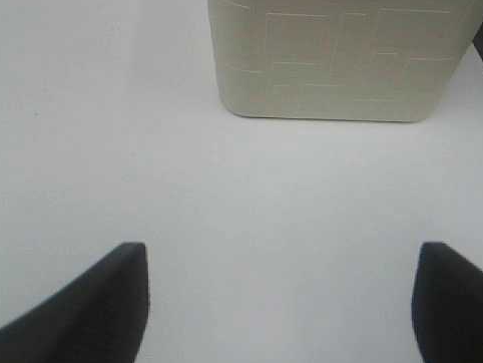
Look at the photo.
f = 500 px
Where does the bin located at (343, 21) sit laterally compared with the fingertips? Answer in cm. Roughly is fine. Right by 5 centimetres
Advance the TCP 36 centimetres along its approach direction: would it remain short of the bin located at (343, 21)? No
